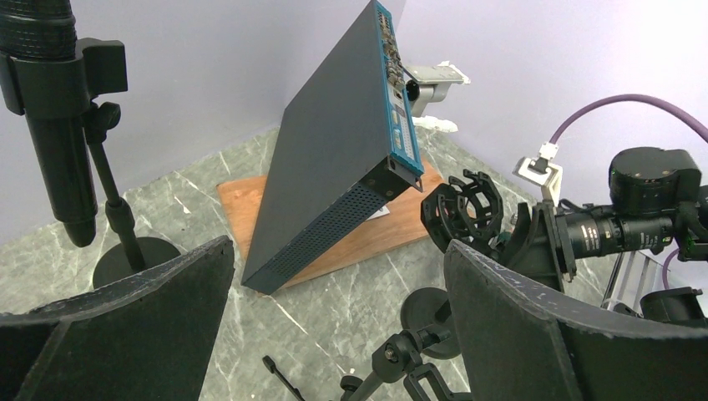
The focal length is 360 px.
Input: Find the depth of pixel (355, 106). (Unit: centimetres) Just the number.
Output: 44.6
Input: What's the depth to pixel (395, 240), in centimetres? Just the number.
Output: 62.7
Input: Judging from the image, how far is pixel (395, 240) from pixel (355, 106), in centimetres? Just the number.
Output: 26.7
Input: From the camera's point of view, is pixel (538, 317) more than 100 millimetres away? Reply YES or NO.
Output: NO
